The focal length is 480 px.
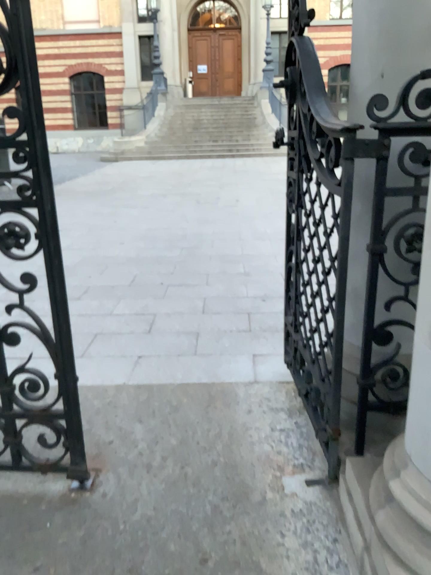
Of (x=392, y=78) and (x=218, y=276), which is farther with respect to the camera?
(x=218, y=276)

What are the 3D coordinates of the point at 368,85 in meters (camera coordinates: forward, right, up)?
(1.50, 0.48, 0.61)

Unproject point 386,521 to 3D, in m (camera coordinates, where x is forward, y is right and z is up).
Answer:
(1.13, 0.40, -0.56)

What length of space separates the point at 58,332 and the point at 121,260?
2940mm

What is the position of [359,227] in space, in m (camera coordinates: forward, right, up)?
(1.60, 0.48, 0.18)

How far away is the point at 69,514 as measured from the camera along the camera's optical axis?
1.45 meters

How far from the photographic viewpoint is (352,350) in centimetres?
165

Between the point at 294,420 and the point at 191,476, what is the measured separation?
1.65ft

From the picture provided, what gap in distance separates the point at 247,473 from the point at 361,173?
1.05 m

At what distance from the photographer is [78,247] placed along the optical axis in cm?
474

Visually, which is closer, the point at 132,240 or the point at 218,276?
the point at 218,276

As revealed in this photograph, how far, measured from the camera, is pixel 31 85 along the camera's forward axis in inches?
48.5

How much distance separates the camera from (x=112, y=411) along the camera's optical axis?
1.98m

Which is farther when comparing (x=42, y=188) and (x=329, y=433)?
(x=329, y=433)

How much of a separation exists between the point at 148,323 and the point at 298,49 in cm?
180

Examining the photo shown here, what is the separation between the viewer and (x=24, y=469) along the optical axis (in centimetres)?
160

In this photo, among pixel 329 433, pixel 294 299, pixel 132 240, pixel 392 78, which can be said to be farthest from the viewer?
pixel 132 240

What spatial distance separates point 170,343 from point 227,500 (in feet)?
4.03

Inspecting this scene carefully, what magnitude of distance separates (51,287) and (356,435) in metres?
1.05

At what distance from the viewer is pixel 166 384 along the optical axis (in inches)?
86.7

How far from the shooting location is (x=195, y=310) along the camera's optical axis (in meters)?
3.12

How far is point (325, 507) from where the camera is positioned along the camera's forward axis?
1447 mm

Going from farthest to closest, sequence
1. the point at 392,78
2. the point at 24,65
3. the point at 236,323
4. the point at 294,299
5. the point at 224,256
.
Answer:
1. the point at 224,256
2. the point at 236,323
3. the point at 294,299
4. the point at 392,78
5. the point at 24,65
